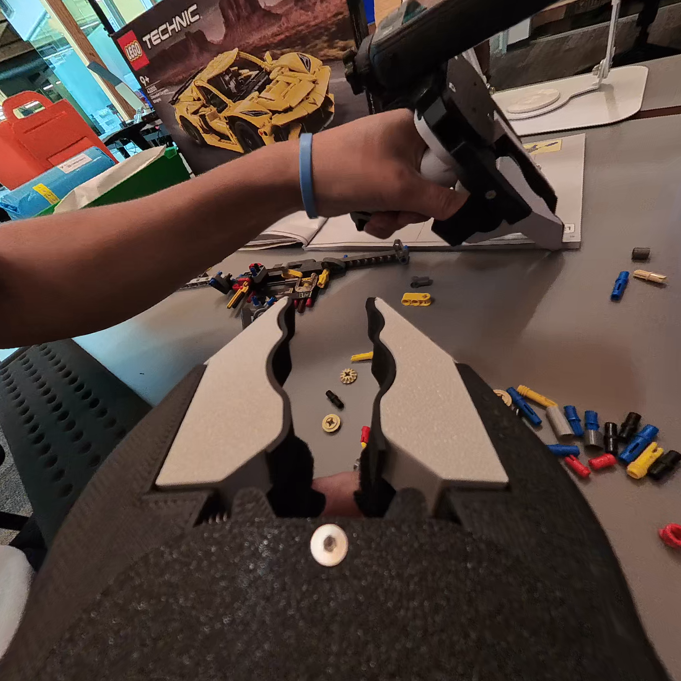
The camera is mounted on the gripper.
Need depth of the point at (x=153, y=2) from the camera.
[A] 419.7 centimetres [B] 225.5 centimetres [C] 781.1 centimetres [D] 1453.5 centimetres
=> A
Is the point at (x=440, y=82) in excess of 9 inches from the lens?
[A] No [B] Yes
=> A
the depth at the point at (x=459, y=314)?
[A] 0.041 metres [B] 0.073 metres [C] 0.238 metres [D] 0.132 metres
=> C
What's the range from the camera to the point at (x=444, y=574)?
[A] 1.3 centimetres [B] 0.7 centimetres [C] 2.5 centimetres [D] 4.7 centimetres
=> D
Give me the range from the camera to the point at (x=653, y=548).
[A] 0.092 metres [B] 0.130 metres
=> B
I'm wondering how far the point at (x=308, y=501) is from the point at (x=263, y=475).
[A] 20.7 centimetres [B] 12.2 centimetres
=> B
